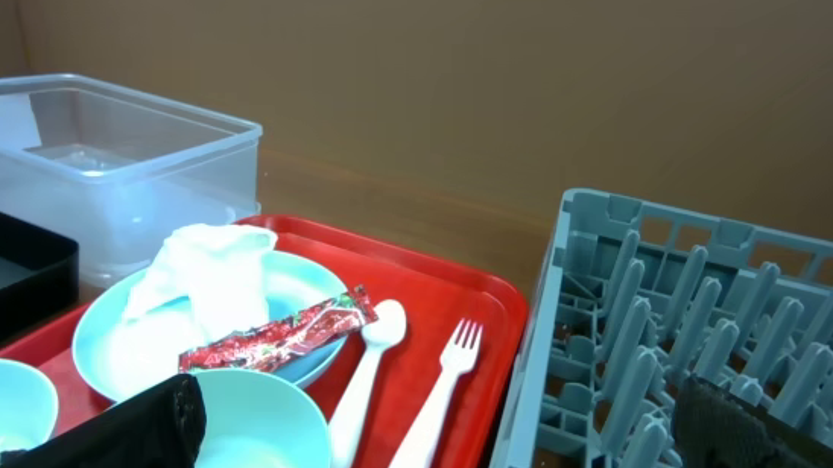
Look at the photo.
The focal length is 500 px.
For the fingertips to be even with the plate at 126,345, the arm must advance 7.9 inches.
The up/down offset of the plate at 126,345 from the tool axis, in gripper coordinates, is 6.0 inches down.
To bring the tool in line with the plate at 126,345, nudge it left.
